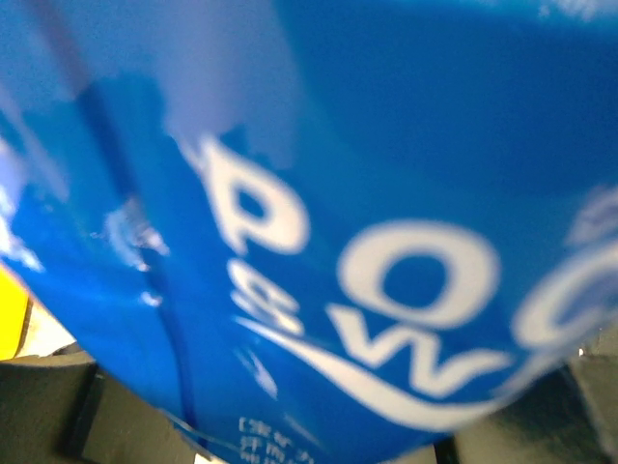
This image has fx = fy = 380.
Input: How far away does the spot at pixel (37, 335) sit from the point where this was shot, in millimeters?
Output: 337
